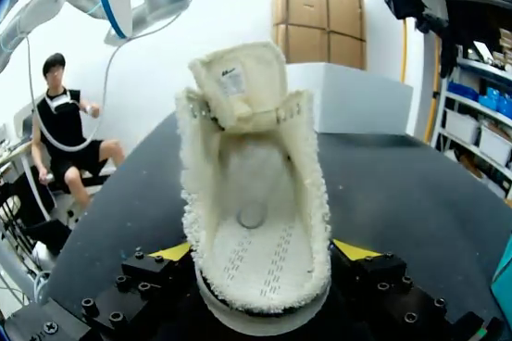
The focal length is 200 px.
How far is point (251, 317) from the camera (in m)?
0.069
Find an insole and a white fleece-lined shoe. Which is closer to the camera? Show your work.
Insole: at (260, 252), depth ≈ 11.4 cm
White fleece-lined shoe: at (256, 215), depth ≈ 14.0 cm
Compare the depths: 11.4 < 14.0
Closer: insole
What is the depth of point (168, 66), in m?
1.196
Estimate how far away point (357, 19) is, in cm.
114.2
